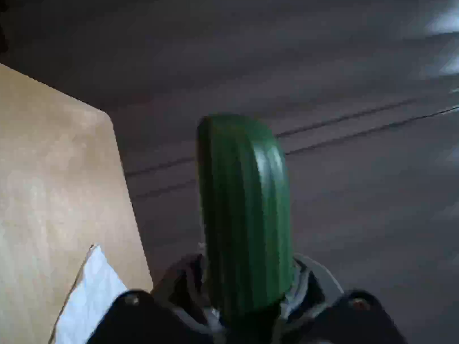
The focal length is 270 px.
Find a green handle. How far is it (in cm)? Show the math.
Location: (241, 163)
Edges: (238, 115), (253, 311)
Size in pixels = √((253 - 238)² + (311 - 115)²) = 197 px
Real size ≈ 6.3 cm
Distance from the camera = focal length · real size / size in pixels = 270 · 6.3 / 197 = 8.6 cm
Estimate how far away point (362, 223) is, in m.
1.080
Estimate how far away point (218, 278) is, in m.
0.084
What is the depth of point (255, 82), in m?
1.057
